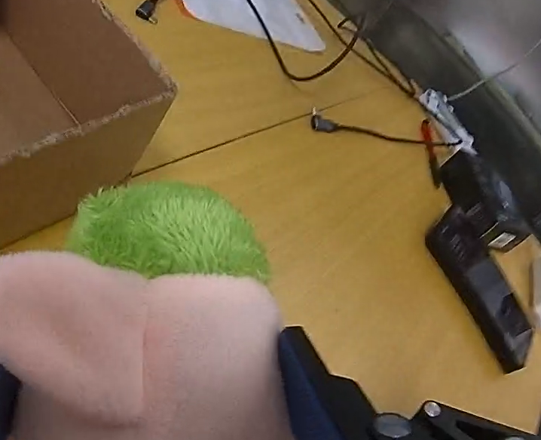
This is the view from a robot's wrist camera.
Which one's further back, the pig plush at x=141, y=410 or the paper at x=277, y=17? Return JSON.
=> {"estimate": "paper"}
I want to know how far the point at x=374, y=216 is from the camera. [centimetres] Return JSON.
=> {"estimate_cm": 40}
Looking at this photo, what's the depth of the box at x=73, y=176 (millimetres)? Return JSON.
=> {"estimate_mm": 197}
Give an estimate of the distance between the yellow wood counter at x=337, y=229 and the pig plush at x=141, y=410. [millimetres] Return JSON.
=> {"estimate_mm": 285}
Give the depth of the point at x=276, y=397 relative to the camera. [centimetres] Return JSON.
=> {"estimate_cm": 11}
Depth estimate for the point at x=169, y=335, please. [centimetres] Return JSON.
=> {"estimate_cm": 10}
